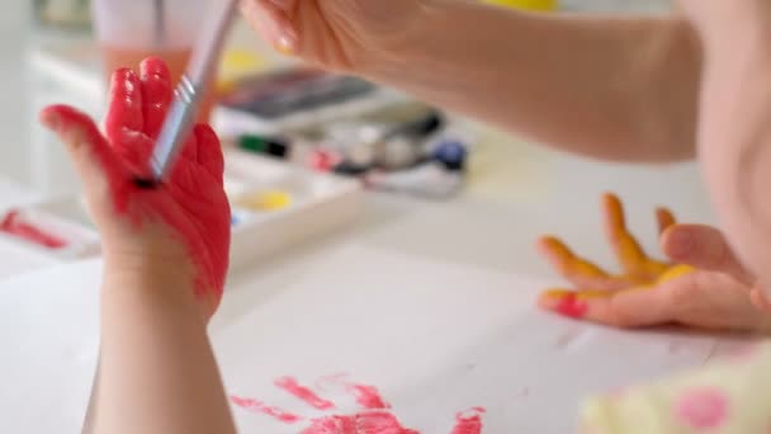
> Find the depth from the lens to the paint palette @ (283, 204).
111 centimetres.
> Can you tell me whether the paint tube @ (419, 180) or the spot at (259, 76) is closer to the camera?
The paint tube @ (419, 180).
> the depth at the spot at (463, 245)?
110 centimetres.
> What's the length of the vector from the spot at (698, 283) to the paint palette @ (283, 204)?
31 centimetres.
